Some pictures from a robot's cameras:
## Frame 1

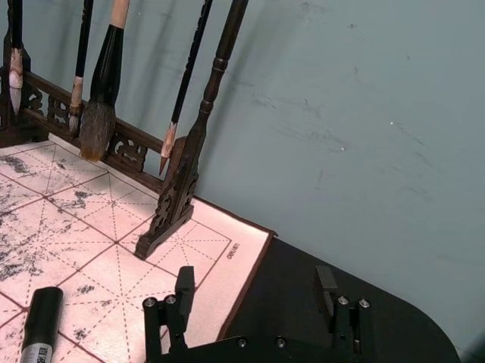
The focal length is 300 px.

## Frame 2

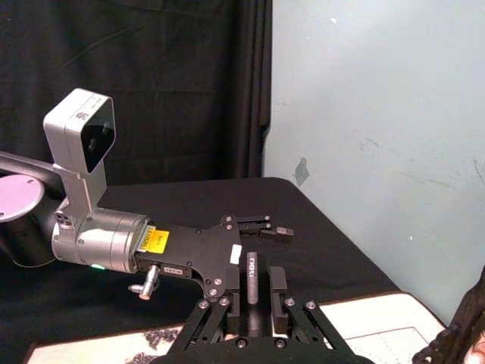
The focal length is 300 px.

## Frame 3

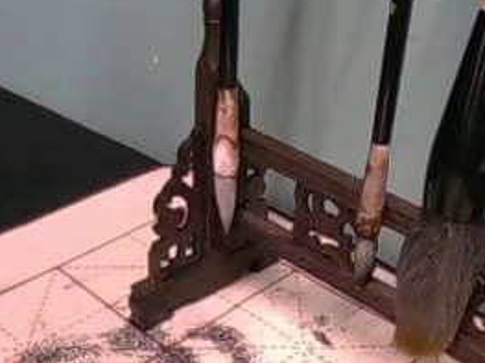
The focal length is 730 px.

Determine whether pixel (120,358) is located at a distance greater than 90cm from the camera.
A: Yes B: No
B
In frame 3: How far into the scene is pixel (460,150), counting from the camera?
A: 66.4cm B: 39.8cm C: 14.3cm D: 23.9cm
D
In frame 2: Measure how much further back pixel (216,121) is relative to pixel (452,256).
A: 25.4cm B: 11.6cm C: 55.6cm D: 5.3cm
C
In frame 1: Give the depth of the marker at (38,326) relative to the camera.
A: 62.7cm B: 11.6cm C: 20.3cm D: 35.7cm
C
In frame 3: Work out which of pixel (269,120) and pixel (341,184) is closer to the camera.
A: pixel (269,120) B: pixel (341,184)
B
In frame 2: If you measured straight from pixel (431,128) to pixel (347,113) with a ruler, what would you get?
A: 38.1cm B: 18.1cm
B
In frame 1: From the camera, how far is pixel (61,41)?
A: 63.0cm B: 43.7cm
B
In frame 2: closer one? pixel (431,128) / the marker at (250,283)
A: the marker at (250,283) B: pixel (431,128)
A
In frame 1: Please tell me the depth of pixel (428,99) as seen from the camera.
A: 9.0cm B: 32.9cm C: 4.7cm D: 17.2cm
B
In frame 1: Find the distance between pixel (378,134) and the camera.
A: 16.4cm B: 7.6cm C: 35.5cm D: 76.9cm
C
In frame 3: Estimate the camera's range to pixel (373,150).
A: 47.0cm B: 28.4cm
B
